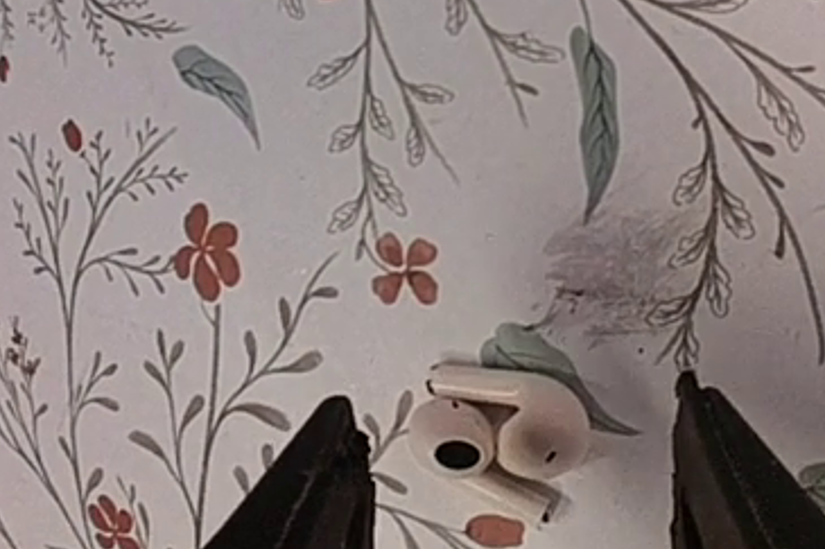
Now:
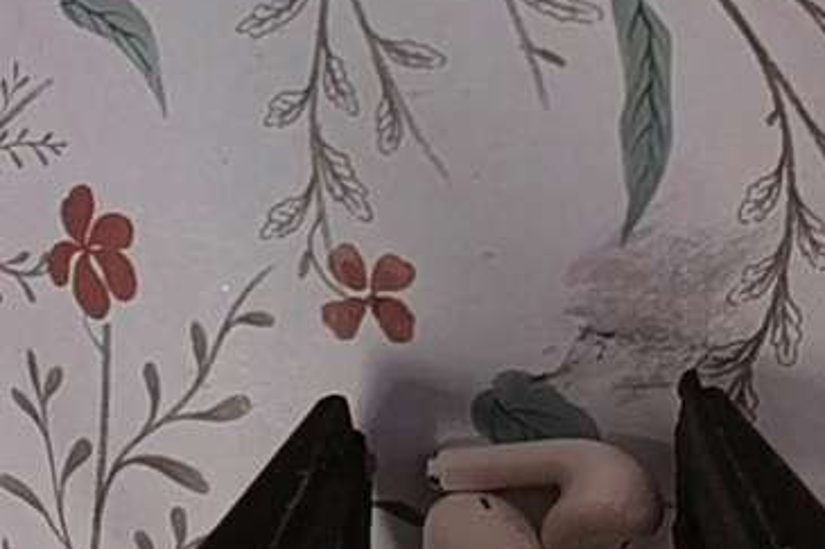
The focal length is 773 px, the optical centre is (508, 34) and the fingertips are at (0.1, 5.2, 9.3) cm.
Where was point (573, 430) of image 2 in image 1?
[553, 368]
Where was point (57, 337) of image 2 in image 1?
[180, 318]
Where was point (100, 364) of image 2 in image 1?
[212, 336]
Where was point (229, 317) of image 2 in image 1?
[306, 292]
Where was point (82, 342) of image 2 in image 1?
[199, 320]
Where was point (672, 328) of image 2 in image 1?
[626, 287]
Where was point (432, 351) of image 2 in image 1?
[451, 309]
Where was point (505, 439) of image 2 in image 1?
[492, 368]
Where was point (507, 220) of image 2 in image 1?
[501, 209]
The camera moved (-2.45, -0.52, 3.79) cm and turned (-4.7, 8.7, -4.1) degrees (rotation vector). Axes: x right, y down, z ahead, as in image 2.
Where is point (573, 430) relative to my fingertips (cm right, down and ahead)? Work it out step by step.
Same point in image 1: (553, 368)
Lens distortion: large, but it mostly cancels out here
Corrected for the turn = (553, 368) rotated by (4.7, -8.7, 4.1) degrees = (415, 295)
Parallax in x = 415 - 573 = -158 px
Pixels from centre = 415 - 508 = -93 px
Depth = (focal length * move right - pixels from centre * move ahead) / parallax = (773 * (-2.45) - (-93) * 3.79) / (-158) = (-1893.85 - (-352.47)) / (-158) = -1541.38 / (-158) = 9.8 cm
Right of the camera ≈ 0.9 cm
Down from the camera ≈ 5.5 cm
Offset = (right, down, depth) - fingertips = (0.9, 5.5, 9.8) - (0.1, 5.2, 9.3) = (0.8, 0.3, 0.5) cm
Would the fingertips close on that exact spot? yes
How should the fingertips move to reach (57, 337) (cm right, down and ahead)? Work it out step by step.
Same point in image 1: (180, 318)
Lens distortion: too large to triangulate
Estimated depth ≈ 10.4 cm
Right of the camera ≈ -7.3 cm
Down from the camera ≈ 4.9 cm
Offset = (right, down, depth) - fingertips = (-7.3, 4.9, 10.4) - (0.1, 5.2, 9.3) = (-7.4, -0.3, 1.1) cm
Would the fingertips close on that exact spot? no
